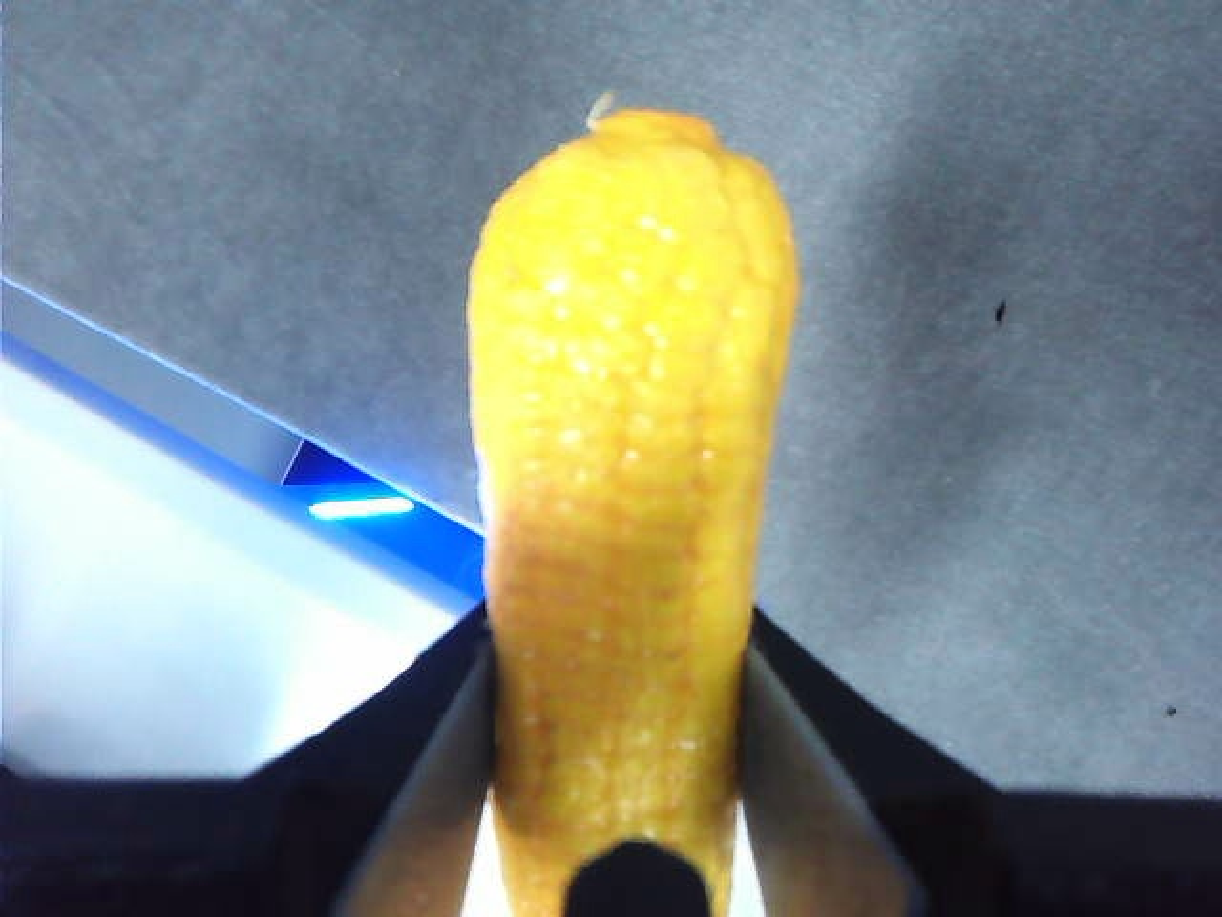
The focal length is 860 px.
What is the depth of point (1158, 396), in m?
0.248
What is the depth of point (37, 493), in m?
0.300
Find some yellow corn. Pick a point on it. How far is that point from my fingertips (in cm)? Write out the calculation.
Where the fingertips would meet: at (632, 662), depth ~ 12.3 cm
Yellow corn: at (634, 272), depth ~ 9.1 cm
Forward = object depth - fingertip depth = 9.1 - 12.3 = -3.2 cm
Right of the fingertips ~ 0.0 cm
Down from the fingertips ~ -4.9 cm
Straight-line distance = sqrt(forward**2 + right**2 + down**2) = sqrt((-3.2)**2 + 0.0**2 + (-4.9)**2) = 5.9 cm
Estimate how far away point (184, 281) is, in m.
0.285
